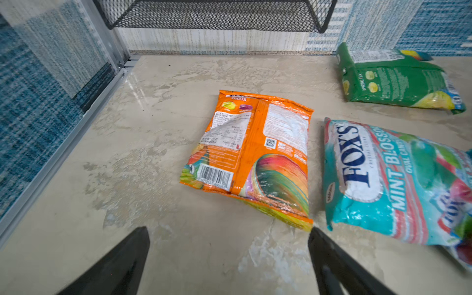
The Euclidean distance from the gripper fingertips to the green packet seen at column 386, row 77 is 32.3 cm.
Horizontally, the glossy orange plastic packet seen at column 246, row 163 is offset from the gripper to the right.
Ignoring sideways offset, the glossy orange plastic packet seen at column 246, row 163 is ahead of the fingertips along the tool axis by 7.9 cm.
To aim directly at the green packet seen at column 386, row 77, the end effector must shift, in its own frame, up.
